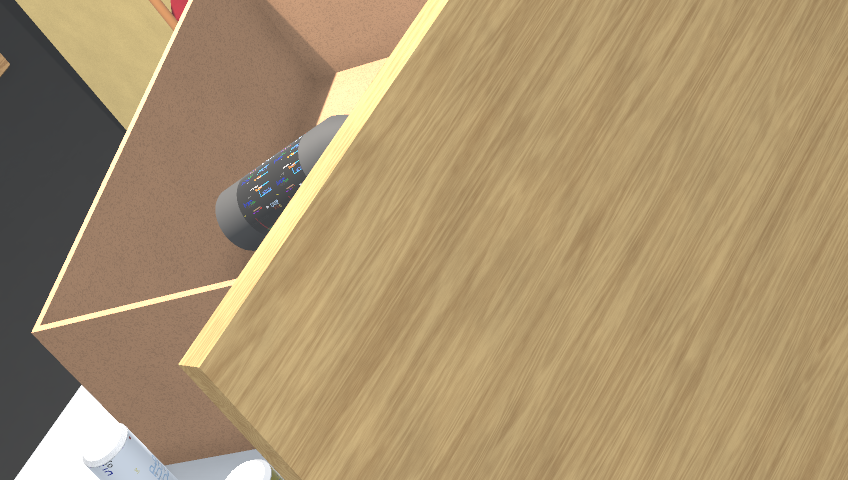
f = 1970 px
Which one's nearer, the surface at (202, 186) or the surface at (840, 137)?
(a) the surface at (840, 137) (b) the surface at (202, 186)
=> a
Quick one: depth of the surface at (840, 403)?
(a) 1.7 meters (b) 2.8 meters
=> a
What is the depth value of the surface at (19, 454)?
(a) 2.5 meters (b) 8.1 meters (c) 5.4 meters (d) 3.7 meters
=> d
